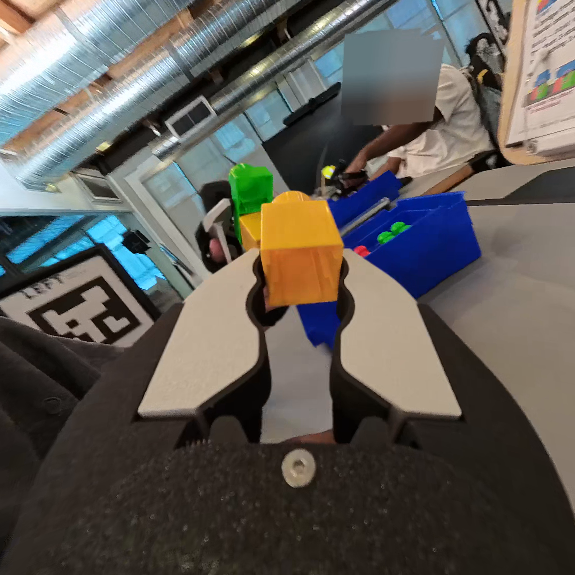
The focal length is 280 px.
At what distance from the camera does the grey table @ (533,301) appear in millimeters? Digits only.
Answer: 276
What's the distance between pixel (217,358) and pixel (158,116) in millimeters? Digits only.
Answer: 5447
What's the depth of pixel (158,116) in this frame in millimeters? Digits only.
Answer: 4369
Which of pixel (7,321) and pixel (217,358) is the camera farther from?
Answer: pixel (7,321)
At what distance from the camera does pixel (154,328) appear in millimeters? Digits only.
Answer: 86
Guess how far pixel (491,160) is from the lens. Report lengths in millimeters. Digits only.
Answer: 1112
Determine whether pixel (90,51) is positioned at a distance of less than 1500 mm from the camera. Write 1 for yes and 0 for no.
Answer: 0
